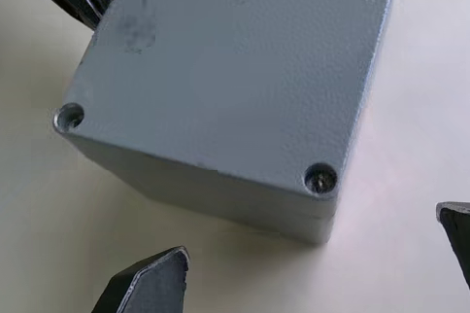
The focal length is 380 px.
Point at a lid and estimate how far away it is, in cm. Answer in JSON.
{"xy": [235, 80], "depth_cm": 8.8}
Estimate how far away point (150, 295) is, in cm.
7.9
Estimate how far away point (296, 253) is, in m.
0.126
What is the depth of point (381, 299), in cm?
12.1
